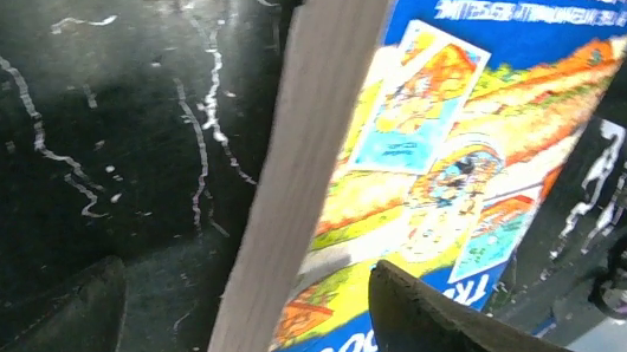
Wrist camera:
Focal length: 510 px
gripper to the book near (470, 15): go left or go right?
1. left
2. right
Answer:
2
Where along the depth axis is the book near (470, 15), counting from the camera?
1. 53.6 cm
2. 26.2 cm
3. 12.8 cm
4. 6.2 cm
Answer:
3
